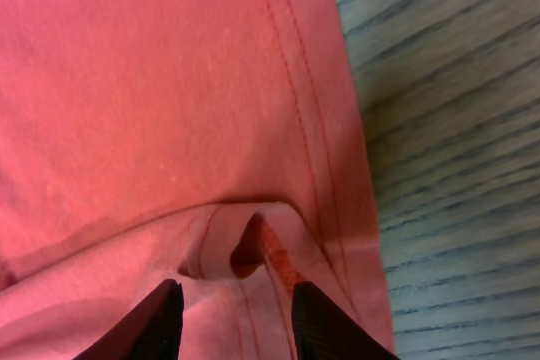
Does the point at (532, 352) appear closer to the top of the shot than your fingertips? No.
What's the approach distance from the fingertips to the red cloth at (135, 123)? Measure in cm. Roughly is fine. Something like 5 cm.
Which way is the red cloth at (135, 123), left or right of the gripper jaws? My answer: left.
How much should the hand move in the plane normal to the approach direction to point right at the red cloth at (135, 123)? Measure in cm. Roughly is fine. Move 4 cm to the left and 4 cm up.
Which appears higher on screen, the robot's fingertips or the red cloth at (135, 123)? The red cloth at (135, 123) is higher in the picture.
